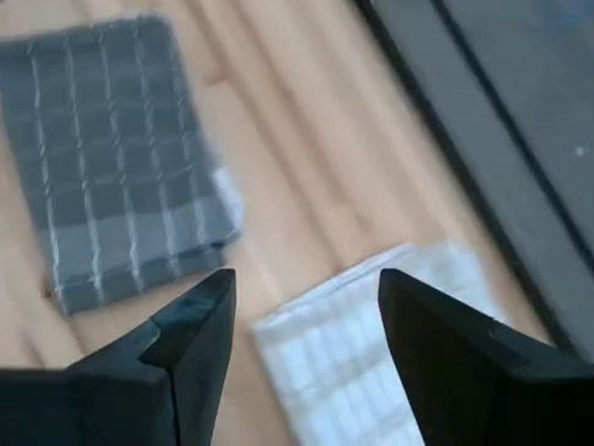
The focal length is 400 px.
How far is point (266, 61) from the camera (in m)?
0.44
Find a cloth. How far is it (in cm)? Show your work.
Location: (119, 166)
Edges: (21, 182), (200, 128)
Apparent span = √((200 − 21)² + (182 − 128)²) = 187 px
Actual span ≈ 15.8 cm
Distance from the camera = focal length × actual span ÷ apparent span = 400 × 15.8 ÷ 187 = 33.8 cm
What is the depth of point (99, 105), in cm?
35.7
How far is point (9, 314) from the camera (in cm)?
31.9
